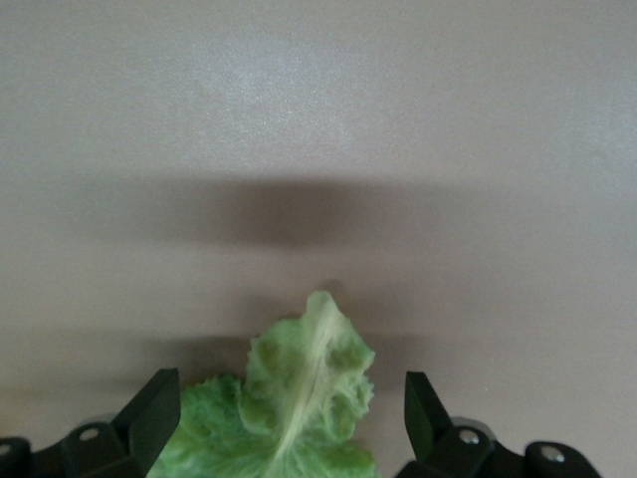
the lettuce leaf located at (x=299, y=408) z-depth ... 18 cm
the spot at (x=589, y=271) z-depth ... 19 cm
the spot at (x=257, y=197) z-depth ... 17 cm
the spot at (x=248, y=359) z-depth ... 19 cm
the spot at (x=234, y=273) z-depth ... 18 cm
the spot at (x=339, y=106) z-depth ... 17 cm
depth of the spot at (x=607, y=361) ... 20 cm
